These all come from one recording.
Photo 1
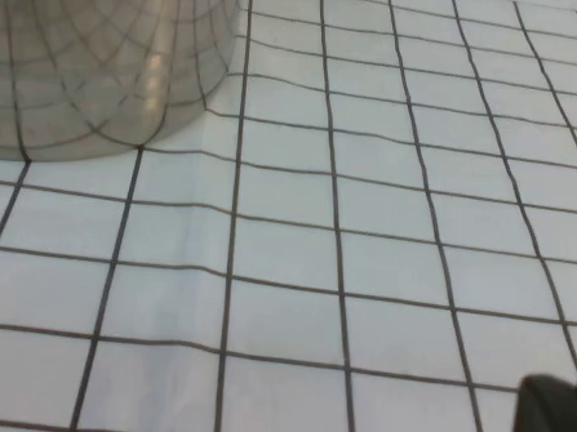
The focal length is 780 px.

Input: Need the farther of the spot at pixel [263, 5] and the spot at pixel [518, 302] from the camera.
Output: the spot at pixel [263, 5]
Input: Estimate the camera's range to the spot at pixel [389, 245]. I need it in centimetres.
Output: 35.4 cm
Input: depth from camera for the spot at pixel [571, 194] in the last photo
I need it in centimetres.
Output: 40.7 cm
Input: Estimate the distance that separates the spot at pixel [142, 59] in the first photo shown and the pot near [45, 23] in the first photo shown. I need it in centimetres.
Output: 4.8 cm
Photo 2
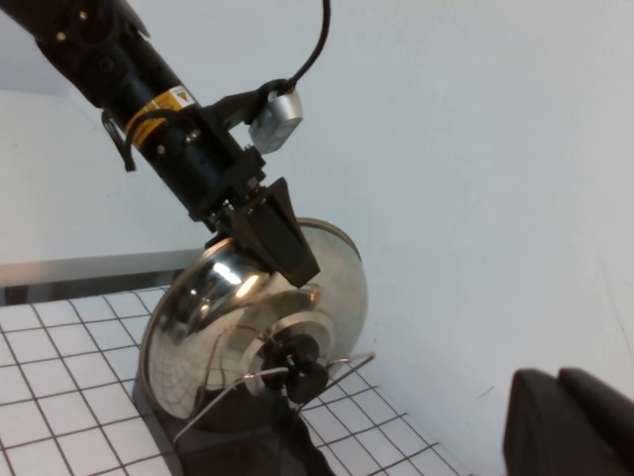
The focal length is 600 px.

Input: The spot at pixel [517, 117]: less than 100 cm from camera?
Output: yes
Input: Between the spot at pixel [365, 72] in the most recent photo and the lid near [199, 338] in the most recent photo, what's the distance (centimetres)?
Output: 43.5 cm
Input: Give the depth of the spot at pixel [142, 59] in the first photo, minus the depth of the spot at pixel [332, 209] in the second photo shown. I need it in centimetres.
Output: -45.6 cm
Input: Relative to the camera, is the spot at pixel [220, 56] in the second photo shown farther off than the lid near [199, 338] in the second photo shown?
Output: yes
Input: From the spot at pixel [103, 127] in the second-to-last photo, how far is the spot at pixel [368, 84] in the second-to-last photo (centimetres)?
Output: 16.6 cm
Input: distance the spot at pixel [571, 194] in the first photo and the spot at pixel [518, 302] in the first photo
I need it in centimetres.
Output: 9.3 cm
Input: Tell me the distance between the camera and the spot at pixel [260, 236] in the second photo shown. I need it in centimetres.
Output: 38.4 cm
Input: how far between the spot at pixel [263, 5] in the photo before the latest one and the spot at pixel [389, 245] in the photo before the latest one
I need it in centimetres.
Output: 21.1 cm
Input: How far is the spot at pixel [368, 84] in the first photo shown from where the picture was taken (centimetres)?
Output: 45.0 cm
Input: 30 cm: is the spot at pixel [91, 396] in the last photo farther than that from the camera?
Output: yes
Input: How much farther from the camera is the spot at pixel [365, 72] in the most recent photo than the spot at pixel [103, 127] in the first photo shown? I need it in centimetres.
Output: 38.2 cm
